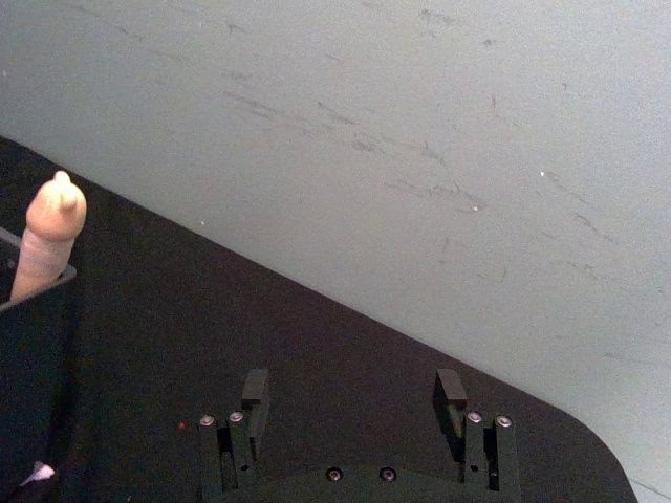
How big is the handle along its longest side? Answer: 46 mm
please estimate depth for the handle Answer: 143 mm
